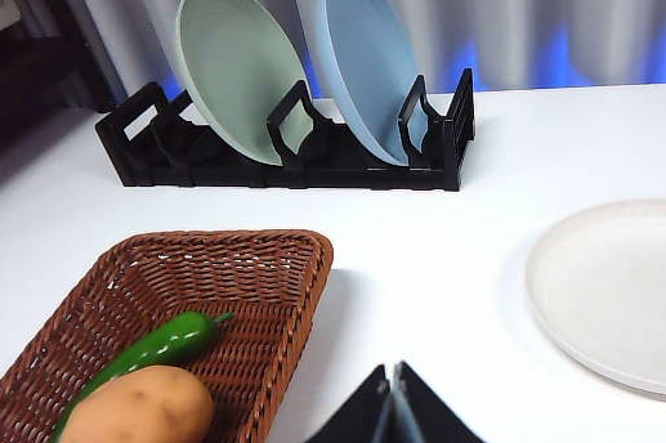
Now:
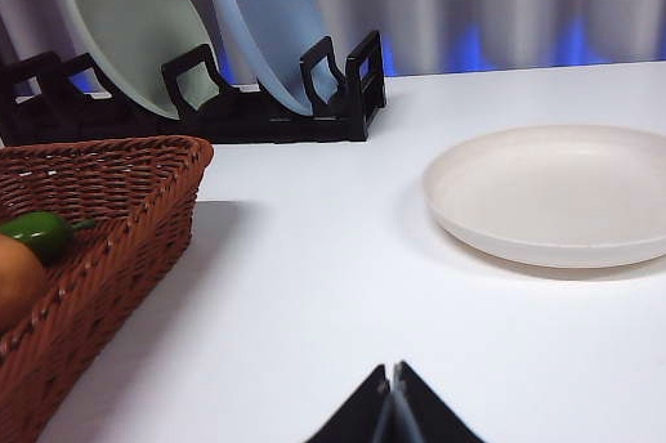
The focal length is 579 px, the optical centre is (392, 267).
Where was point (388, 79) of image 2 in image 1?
[476, 98]
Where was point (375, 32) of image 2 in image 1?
[468, 72]
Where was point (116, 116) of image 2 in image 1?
[220, 152]
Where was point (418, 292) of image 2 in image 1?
[523, 403]
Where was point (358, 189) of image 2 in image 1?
[457, 259]
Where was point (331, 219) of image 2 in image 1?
[435, 299]
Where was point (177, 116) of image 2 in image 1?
[280, 163]
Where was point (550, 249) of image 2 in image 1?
[651, 380]
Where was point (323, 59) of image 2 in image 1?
[417, 102]
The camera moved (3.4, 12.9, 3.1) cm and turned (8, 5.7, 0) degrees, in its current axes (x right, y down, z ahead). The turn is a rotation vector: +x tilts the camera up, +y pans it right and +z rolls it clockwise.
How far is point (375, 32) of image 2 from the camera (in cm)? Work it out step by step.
Same point in image 1: (468, 72)
Lens distortion: small
With the camera's turn undone = (468, 72) rotated by (-8, -5.7, 0) degrees = (408, 160)
Shift in y = 160 - 32 = 128 px
Pixels from centre = 160 - 267 = -107 px
Depth = (focal length × move down - pixels from centre × move ahead) / shift = (579 × 12.9 - (-107) × 3.1) / 128 = (7469.1 - (-331.7)) / 128 = 7800.8 / 128 = 60.9 cm
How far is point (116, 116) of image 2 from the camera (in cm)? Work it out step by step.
Same point in image 1: (220, 152)
Lens distortion: small
With the camera's turn undone = (220, 152) rotated by (-8, -5.7, 0) degrees = (159, 232)
Shift in y = 232 - 116 = 116 px
Pixels from centre = 232 - 267 = -35 px
Depth = (focal length × move down - pixels from centre × move ahead) / shift = (579 × 12.9 - (-35) × 3.1) / 116 = (7469.1 - (-108.5)) / 116 = 7577.6 / 116 = 65.3 cm
